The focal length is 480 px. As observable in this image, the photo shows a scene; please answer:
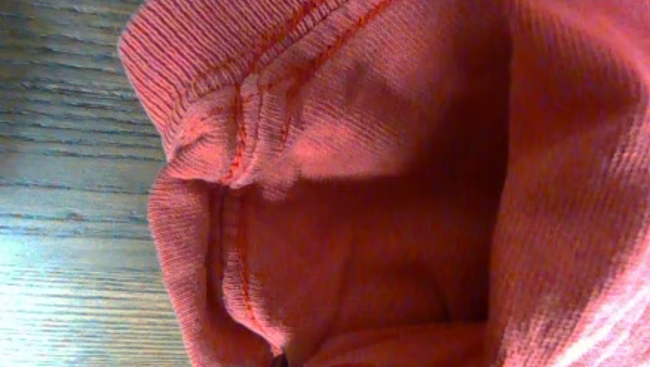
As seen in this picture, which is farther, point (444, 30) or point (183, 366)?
point (183, 366)

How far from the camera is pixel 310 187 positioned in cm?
9.8

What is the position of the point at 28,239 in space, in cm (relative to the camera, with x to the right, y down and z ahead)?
(-6.2, 1.2, 9.8)

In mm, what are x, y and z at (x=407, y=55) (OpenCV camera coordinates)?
(15, -23, 87)

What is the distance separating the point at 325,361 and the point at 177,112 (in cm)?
5.2

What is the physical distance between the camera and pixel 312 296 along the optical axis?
10.1 cm

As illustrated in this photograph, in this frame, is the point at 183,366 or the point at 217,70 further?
the point at 183,366

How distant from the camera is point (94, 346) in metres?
0.118

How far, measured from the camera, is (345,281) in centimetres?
10.1

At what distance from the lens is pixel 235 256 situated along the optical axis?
0.326 ft

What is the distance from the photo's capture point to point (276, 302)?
10.1cm

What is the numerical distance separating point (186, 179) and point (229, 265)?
2.1 centimetres

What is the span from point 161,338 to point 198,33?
7.8cm

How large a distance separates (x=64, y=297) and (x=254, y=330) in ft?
0.148

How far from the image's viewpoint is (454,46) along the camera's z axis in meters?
0.088

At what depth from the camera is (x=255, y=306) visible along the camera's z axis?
0.332ft

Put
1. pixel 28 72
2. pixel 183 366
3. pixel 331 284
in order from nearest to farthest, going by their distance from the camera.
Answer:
pixel 28 72
pixel 331 284
pixel 183 366

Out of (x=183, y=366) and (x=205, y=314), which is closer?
(x=205, y=314)

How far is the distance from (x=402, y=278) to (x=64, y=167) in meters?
0.071

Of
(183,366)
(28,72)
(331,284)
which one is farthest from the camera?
(183,366)

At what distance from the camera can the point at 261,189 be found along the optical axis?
96 mm

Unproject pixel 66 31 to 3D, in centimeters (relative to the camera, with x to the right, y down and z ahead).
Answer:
(-4.2, -2.5, 7.9)
